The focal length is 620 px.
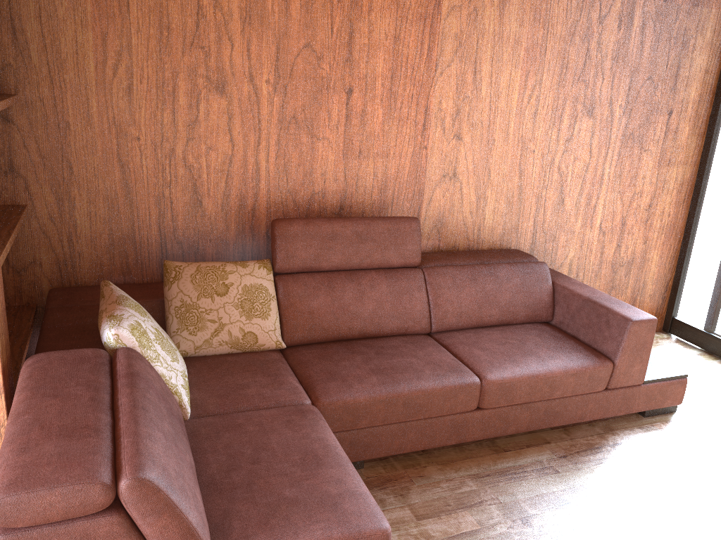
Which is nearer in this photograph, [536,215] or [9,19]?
[9,19]

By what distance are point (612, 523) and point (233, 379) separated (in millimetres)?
1306

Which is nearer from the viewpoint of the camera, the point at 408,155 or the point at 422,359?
the point at 422,359

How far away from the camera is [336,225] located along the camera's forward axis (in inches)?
97.2

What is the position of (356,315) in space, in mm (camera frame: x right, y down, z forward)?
(-55, 164, 2449)

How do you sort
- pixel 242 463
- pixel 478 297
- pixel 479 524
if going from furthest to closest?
pixel 478 297
pixel 479 524
pixel 242 463

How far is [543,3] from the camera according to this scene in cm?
276

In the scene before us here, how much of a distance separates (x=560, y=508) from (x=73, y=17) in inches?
90.8

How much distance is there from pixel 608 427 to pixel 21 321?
228 cm

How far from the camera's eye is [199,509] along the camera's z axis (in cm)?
133

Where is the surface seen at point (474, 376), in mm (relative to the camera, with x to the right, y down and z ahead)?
(376, 372, 2253)

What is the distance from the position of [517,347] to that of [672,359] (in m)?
1.30

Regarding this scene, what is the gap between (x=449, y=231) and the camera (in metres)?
2.93

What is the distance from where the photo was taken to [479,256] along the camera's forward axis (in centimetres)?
285

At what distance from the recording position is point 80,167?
226 centimetres

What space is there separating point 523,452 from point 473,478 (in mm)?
285

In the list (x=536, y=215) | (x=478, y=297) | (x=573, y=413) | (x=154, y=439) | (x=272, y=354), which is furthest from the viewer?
(x=536, y=215)

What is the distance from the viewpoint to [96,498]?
1154 millimetres

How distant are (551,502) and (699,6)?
99.8 inches

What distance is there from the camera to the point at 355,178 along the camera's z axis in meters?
2.67

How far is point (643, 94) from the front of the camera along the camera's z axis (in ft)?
10.2

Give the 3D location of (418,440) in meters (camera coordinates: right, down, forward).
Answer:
(0.17, 0.59, 2.21)

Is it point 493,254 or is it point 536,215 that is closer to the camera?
point 493,254
